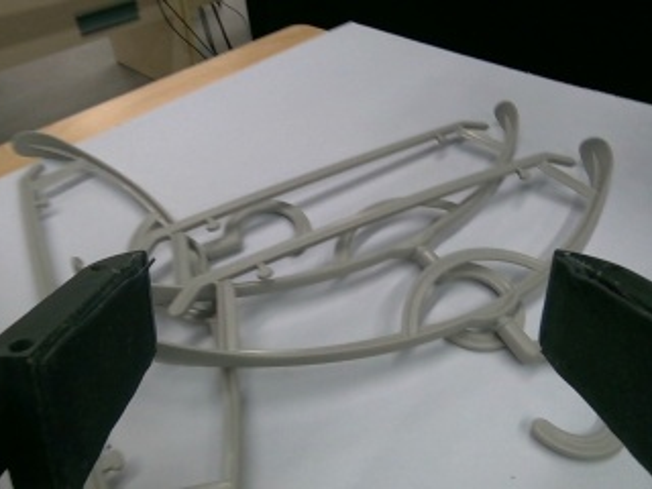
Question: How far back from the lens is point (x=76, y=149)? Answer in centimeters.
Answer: I'd estimate 37.7 cm.

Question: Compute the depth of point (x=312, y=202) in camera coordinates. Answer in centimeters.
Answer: Somewhere near 36.4 cm.

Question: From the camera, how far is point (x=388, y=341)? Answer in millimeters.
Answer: The camera is 260 mm from point (x=388, y=341).

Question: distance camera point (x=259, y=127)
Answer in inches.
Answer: 17.5 in, roughly.

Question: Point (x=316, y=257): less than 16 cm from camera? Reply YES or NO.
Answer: NO

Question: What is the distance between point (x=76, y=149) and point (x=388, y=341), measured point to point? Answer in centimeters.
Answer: It's about 31.4 cm.

